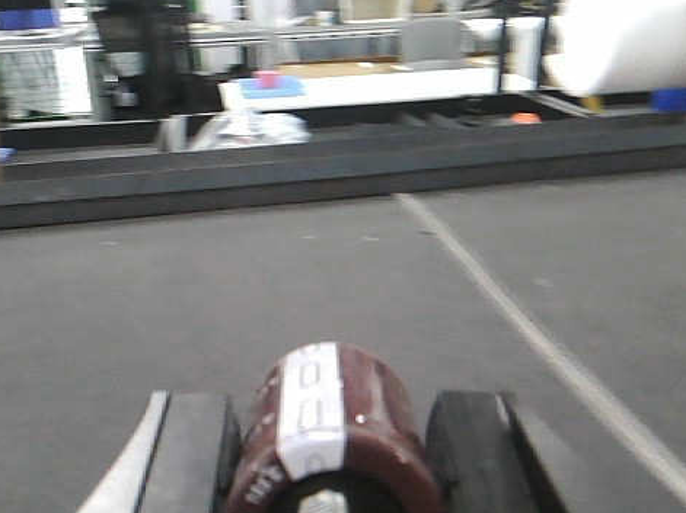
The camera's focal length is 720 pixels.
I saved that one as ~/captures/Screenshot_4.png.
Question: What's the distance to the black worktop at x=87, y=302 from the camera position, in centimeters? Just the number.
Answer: 90.7

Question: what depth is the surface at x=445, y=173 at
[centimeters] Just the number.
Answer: 133.0

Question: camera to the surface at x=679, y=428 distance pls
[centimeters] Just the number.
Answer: 64.0

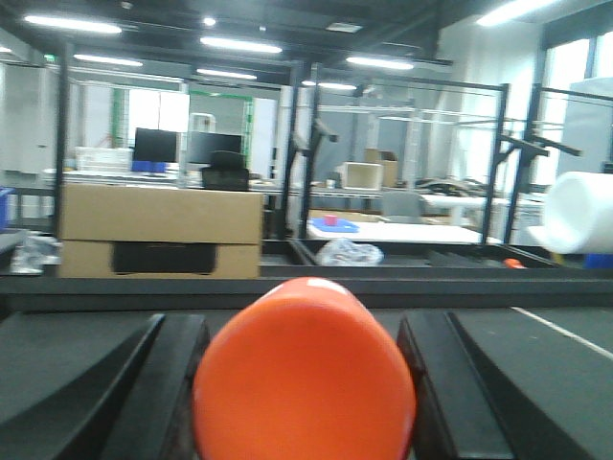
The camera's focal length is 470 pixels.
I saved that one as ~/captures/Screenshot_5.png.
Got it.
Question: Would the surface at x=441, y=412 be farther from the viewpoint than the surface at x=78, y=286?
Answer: No

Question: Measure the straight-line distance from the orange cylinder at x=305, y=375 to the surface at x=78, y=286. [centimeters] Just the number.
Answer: 110.8

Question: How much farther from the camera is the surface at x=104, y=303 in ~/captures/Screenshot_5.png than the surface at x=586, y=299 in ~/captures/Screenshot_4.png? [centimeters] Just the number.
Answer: 20.2

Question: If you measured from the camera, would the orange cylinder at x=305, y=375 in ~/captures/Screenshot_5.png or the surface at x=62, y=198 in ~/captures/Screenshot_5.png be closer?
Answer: orange cylinder at x=305, y=375 in ~/captures/Screenshot_5.png

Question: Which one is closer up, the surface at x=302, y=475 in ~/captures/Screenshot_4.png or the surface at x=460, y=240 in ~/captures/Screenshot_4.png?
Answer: surface at x=302, y=475 in ~/captures/Screenshot_4.png

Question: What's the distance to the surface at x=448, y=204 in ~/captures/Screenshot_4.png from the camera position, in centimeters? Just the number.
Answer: 124.4

